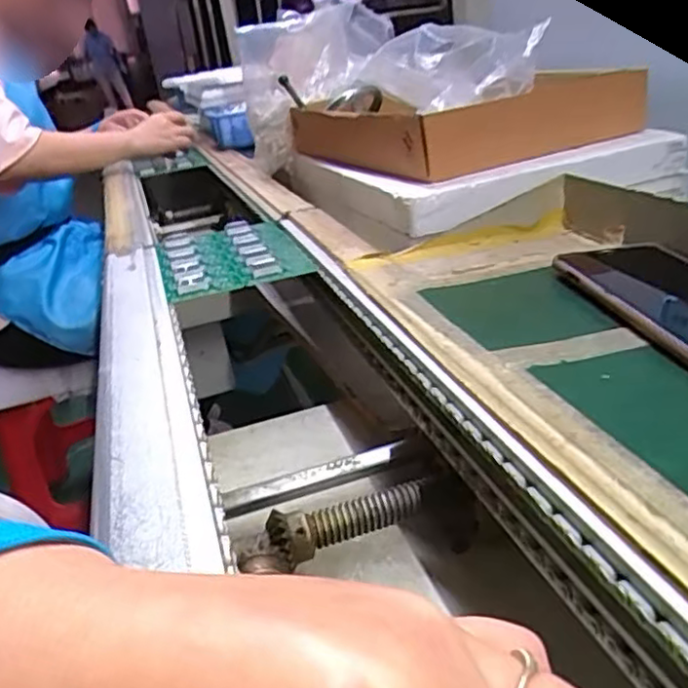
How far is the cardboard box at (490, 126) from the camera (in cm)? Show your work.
Edge pixels: (298, 152), (647, 104)
Physical span ≈ 40.2 cm
Span in pixels = √((647 − 298)² + (152 − 104)²) = 352 px
Focal length ≈ 670 px
Depth = focal length × physical span / span in pixels = 670 × 40.2 / 352 = 76.5 cm
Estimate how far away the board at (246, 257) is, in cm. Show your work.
Edge pixels: (165, 290), (311, 259)
Physical span ≈ 14.7 cm
Span in pixels = √((311 − 165)² + (290 − 259)²) = 149 px
Depth = focal length × physical span / span in pixels = 670 × 14.7 / 149 = 66.1 cm
